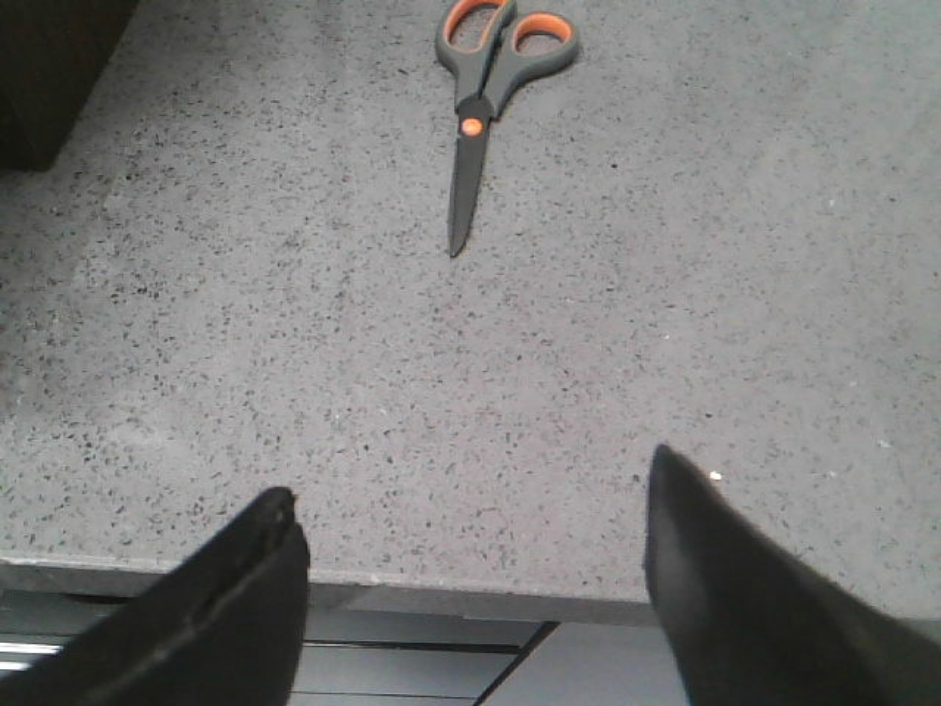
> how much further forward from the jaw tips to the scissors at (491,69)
I'd say 12.8 in.
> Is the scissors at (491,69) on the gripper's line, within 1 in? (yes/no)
no
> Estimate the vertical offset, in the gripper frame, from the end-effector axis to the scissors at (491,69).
Shift 2.7 in up.
